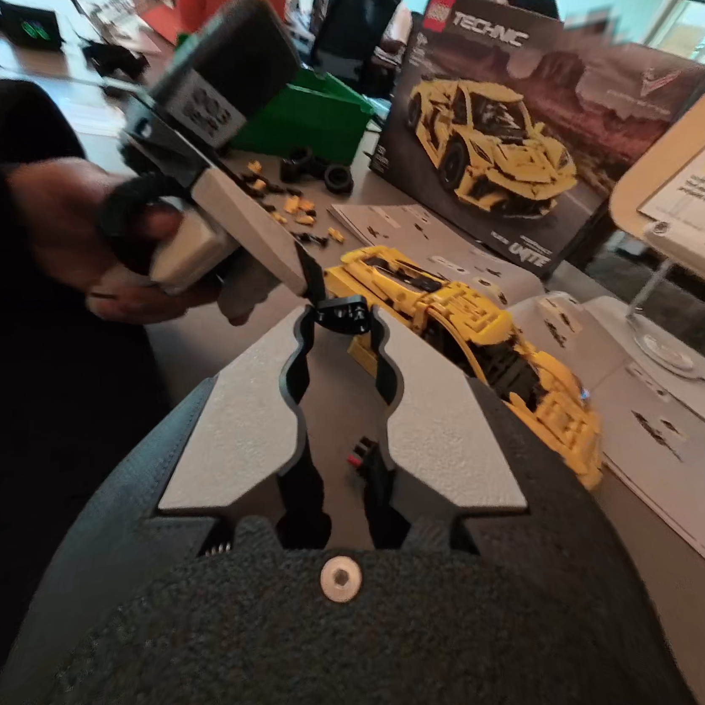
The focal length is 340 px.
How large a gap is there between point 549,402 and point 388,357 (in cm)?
20.8

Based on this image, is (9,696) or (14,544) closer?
(9,696)

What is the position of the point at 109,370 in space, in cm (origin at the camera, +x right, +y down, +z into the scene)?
(-14.2, 1.0, 19.5)

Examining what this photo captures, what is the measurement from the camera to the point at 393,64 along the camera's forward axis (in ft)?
7.275

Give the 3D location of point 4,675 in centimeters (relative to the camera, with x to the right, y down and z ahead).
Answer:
(-4.7, 4.3, 4.6)

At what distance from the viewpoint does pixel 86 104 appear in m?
0.481

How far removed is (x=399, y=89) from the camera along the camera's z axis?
56.0 centimetres

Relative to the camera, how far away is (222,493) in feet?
0.214

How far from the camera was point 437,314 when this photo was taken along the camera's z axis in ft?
0.814

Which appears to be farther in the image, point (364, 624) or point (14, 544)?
point (14, 544)

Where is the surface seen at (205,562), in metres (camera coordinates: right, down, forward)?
(-0.022, 0.032, 0.052)

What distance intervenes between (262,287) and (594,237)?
256.6cm

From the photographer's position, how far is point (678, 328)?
2361 mm

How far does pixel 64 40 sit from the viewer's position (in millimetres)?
653

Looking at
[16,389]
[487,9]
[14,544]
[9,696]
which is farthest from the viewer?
[487,9]

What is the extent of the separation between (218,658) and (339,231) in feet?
1.455

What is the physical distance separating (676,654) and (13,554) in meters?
0.338

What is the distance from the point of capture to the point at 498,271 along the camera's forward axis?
45.1 cm

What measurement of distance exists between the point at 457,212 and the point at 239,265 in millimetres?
480

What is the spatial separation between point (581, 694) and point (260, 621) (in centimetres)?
4.0

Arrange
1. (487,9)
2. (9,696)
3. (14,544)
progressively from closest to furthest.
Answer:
(9,696) < (14,544) < (487,9)

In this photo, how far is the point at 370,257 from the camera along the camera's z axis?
1.028 feet

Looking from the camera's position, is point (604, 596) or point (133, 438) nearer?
point (604, 596)
